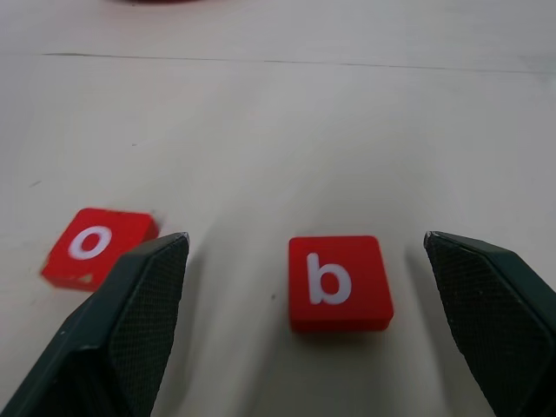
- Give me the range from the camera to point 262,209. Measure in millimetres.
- 134 millimetres
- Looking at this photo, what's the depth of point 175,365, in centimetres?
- 9.6 centimetres
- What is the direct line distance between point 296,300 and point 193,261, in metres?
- 0.041 metres
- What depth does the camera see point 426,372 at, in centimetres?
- 9.1 centimetres
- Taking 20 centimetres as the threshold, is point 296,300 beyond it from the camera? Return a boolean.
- false
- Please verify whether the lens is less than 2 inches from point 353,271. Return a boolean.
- false
